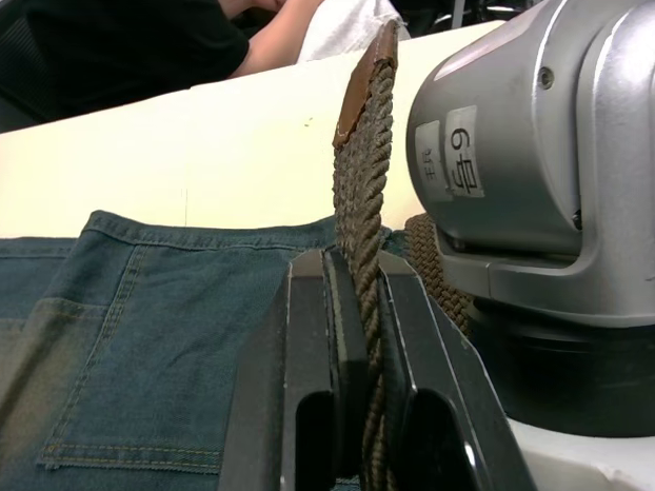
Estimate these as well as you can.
the braided belt distance from lens	7.7 centimeters.
